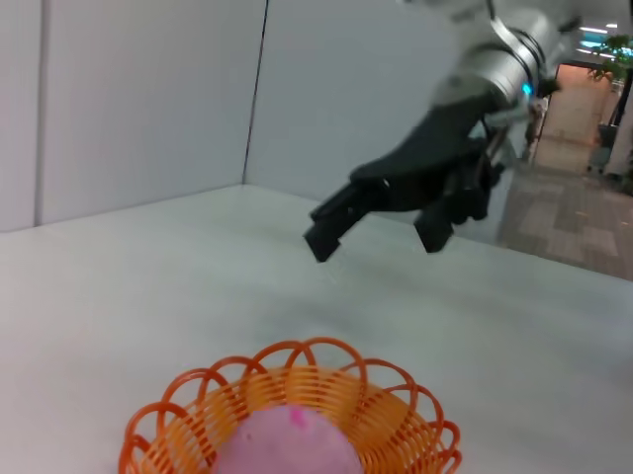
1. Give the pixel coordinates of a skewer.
no skewer visible
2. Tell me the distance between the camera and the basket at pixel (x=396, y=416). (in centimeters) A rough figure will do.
30
